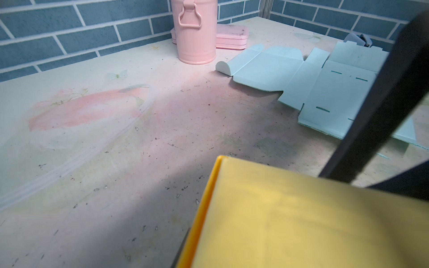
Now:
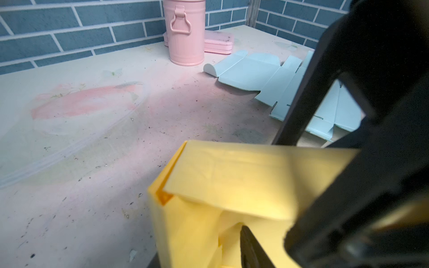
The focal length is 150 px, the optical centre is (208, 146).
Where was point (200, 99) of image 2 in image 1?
[214, 102]
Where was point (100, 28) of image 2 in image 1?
[104, 26]
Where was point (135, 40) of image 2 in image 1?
[141, 39]
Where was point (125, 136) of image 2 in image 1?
[128, 150]
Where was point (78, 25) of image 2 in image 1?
[80, 25]
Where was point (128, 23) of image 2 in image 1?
[133, 20]
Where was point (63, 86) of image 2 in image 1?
[65, 92]
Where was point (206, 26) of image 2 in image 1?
[217, 19]
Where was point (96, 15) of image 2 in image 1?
[99, 13]
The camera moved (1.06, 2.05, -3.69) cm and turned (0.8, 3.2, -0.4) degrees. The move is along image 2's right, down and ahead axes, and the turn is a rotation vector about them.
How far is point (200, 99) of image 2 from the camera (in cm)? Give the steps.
Same point in image 1: (214, 102)
Lens distortion: small
Without the rotation = (214, 102) rotated by (-0.8, -3.2, 0.4) degrees = (206, 104)
Disparity in x = 206 − 200 = 6 px, too small to triangulate
Depth ≈ 29.4 cm
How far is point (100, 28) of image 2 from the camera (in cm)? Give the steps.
Same point in image 1: (104, 26)
Lens distortion: small, but non-square pixels can throw off triangulation
Depth ≈ 39.3 cm
